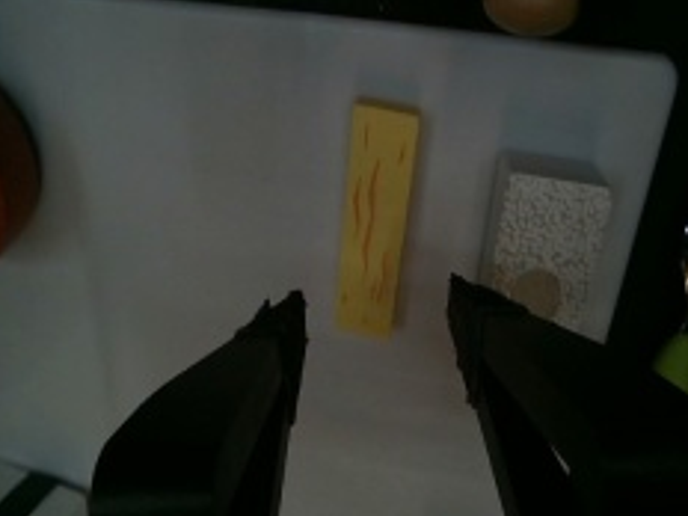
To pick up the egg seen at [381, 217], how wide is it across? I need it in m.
0.026 m.
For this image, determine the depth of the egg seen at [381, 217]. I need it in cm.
19.3 cm.
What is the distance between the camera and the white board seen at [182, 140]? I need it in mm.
207 mm.
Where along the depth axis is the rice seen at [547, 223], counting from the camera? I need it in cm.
17.0 cm.
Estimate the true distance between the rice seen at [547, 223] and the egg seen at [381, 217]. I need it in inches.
2.5 in.
